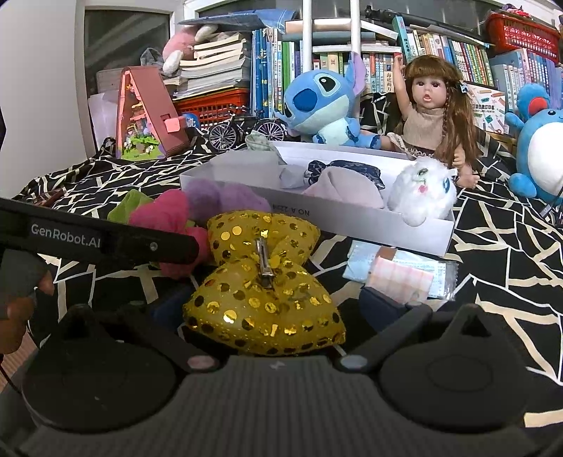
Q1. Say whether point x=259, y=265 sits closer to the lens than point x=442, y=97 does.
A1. yes

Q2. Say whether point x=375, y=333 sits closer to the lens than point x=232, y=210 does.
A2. yes

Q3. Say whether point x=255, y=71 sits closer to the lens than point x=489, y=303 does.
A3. no

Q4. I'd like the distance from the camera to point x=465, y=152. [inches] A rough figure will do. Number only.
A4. 14

